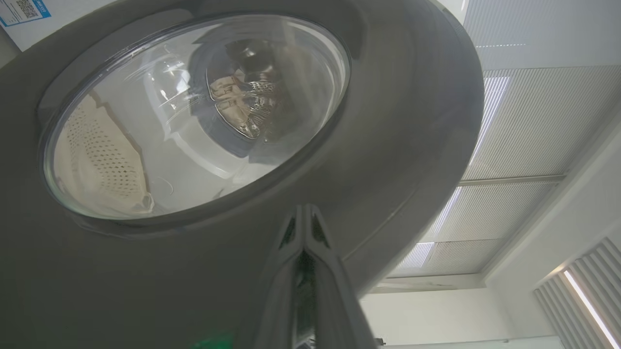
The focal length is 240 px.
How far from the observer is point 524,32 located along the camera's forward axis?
1095 millimetres

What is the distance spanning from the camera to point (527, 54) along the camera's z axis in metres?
1.155

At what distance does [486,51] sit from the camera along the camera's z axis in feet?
3.795

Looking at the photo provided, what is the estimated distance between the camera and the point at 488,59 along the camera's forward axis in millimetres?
1170

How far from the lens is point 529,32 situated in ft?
3.590
